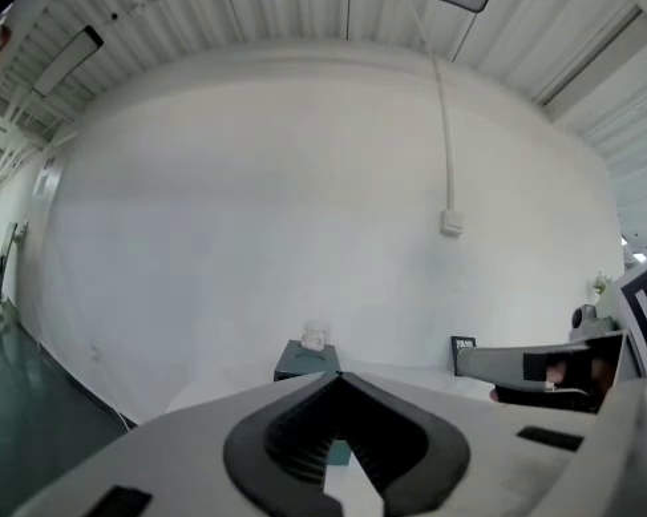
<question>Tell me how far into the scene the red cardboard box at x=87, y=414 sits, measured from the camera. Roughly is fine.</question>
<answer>I can't spot any red cardboard box.</answer>
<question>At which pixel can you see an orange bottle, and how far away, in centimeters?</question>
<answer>I don't see an orange bottle.</answer>
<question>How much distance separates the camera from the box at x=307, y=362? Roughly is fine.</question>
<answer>About 45 cm</answer>
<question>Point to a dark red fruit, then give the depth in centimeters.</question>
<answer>I'd need a view that shows the dark red fruit, and this one doesn't.</answer>
